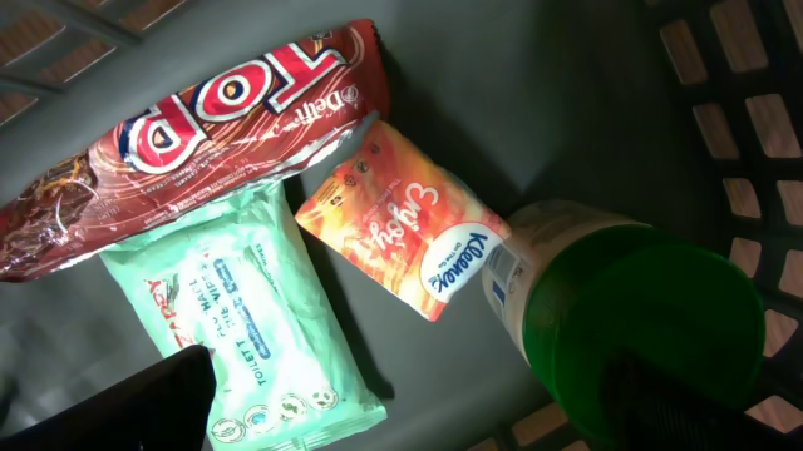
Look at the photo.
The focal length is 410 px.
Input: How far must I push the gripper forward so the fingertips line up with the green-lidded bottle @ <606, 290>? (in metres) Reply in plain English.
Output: The approach depth from the fingertips to the green-lidded bottle @ <606, 290> is about 0.025 m.
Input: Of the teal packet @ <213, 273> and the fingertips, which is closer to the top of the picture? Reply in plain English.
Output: The teal packet @ <213, 273> is closer to the top edge than the fingertips.
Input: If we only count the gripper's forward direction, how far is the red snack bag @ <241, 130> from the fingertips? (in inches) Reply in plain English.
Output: In the gripper's forward direction, the gap from the tips to the red snack bag @ <241, 130> measures 3.2 in.
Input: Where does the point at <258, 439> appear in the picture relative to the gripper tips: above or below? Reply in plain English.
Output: In the picture, the point at <258, 439> is below the gripper tips.
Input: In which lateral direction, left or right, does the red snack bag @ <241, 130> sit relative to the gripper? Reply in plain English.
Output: Aligning the TCP with the red snack bag @ <241, 130> requires a shift to the left.
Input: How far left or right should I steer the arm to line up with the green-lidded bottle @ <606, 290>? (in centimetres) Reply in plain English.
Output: Compared with the fingertips, the green-lidded bottle @ <606, 290> sits off to the side by 5.8 cm to the right.
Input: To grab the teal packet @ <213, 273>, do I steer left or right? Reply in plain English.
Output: Relative to my fingers, the teal packet @ <213, 273> is on my left.
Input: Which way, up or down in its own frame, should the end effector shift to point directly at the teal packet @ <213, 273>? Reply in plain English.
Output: For pointing at the teal packet @ <213, 273>, the required vertical shift in the end effector's frame is down.
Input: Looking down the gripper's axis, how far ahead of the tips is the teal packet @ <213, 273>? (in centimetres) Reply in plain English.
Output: The approach-axis offset between the TCP and the teal packet @ <213, 273> is 7.4 cm.
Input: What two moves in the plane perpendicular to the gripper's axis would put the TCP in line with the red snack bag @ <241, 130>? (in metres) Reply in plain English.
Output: In the gripper's frame, pointing the fingers straight at the red snack bag @ <241, 130> calls for a shift of 0.060 m to the left and 0.037 m up.
